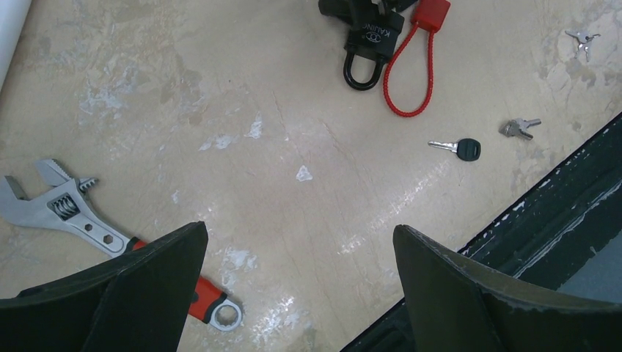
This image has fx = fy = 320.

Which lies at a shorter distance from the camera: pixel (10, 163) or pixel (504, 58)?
pixel (10, 163)

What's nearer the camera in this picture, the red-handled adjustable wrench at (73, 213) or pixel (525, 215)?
red-handled adjustable wrench at (73, 213)

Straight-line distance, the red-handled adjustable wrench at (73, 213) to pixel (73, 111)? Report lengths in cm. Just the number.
10.0

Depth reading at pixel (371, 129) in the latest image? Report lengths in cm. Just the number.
35.4

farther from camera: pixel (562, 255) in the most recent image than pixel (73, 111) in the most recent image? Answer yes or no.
yes

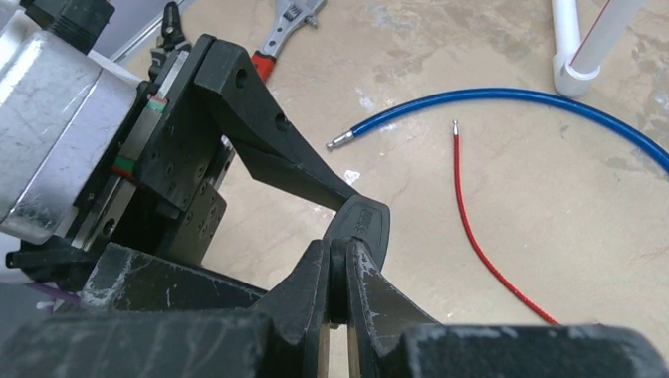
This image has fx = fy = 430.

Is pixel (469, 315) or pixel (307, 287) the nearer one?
pixel (307, 287)

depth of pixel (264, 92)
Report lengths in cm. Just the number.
17.7

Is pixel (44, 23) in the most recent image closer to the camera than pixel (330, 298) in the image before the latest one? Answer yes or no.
yes

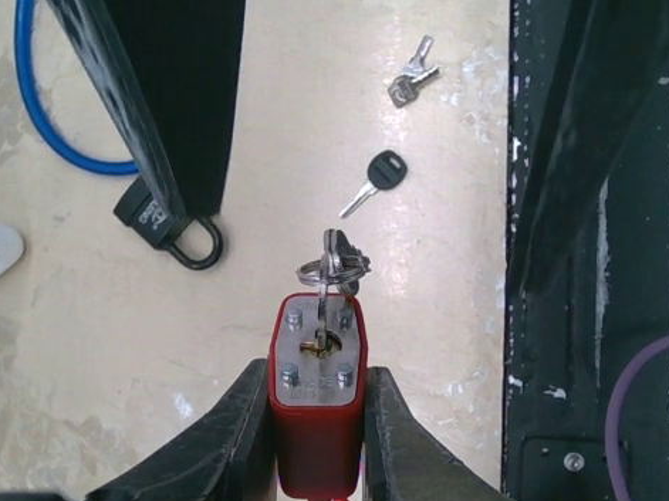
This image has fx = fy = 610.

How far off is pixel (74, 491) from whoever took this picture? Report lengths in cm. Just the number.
50.0

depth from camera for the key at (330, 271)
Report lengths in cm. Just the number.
12.5

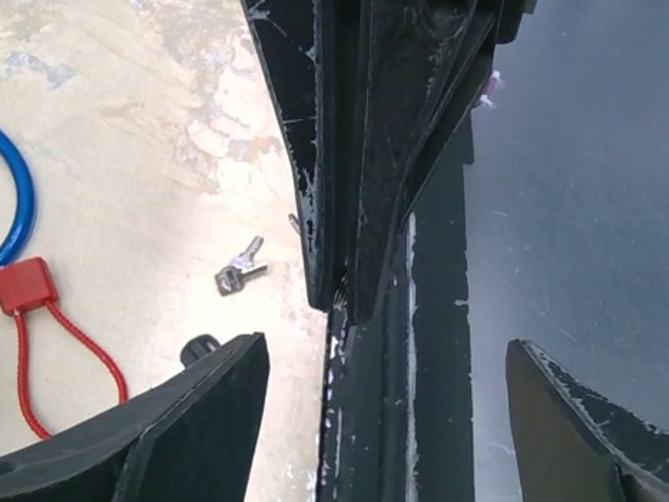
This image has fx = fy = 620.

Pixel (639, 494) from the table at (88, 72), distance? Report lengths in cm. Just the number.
59.2

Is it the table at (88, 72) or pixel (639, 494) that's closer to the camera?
pixel (639, 494)

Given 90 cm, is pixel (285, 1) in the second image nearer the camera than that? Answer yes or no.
yes

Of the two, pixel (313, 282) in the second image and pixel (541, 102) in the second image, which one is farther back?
pixel (541, 102) in the second image

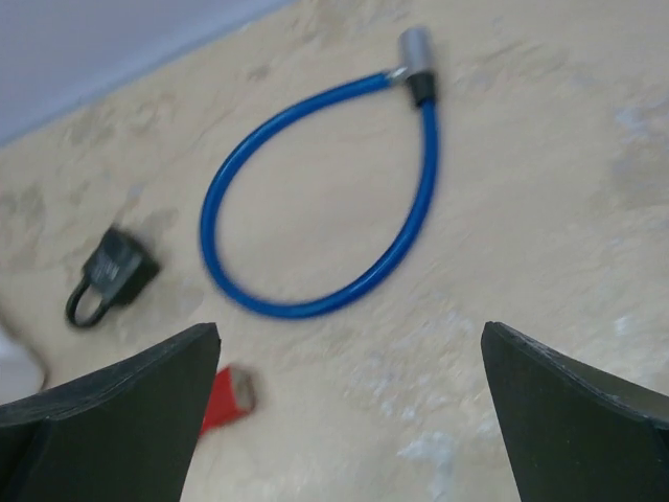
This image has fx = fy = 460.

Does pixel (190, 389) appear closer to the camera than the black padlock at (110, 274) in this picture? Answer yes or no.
yes

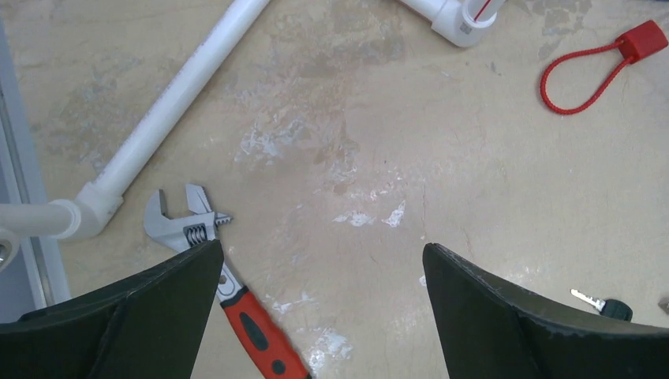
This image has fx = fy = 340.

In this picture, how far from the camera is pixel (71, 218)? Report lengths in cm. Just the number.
28.0

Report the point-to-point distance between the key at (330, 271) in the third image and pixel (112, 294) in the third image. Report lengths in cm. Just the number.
42.5

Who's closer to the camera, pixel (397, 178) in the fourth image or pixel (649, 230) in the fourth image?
pixel (397, 178) in the fourth image

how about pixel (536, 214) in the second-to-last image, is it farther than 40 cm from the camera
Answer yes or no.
no

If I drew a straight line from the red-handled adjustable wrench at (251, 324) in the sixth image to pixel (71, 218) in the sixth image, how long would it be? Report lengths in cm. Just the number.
17.7

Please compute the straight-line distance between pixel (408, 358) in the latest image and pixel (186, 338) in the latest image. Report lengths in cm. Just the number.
27.6

